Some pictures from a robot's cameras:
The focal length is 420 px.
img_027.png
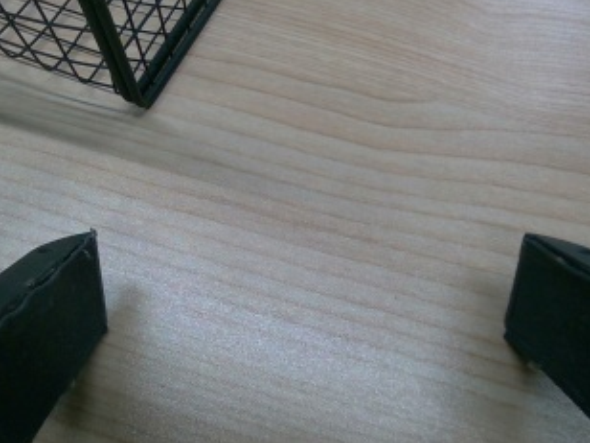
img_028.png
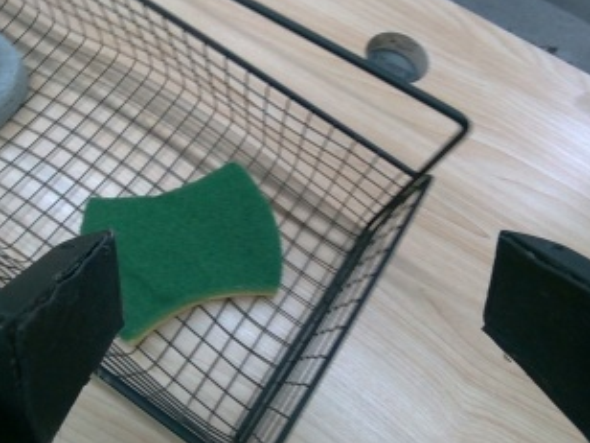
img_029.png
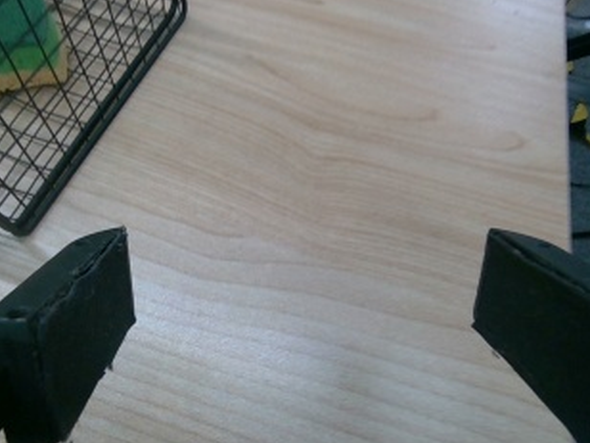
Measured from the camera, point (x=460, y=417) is 143mm away.
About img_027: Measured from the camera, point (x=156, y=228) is 105mm away.
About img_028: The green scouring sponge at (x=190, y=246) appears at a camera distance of 209mm.
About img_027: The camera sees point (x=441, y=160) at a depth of 119mm.
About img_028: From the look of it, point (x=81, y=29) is 278mm from the camera.
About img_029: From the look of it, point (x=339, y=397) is 141mm from the camera.
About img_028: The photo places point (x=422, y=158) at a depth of 289mm.
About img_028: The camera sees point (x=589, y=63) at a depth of 1213mm.
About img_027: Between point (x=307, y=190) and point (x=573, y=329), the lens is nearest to point (x=573, y=329).
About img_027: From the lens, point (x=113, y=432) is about 84mm away.
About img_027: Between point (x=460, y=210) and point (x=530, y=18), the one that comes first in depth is point (x=460, y=210).
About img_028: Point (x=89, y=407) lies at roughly 201mm from the camera.
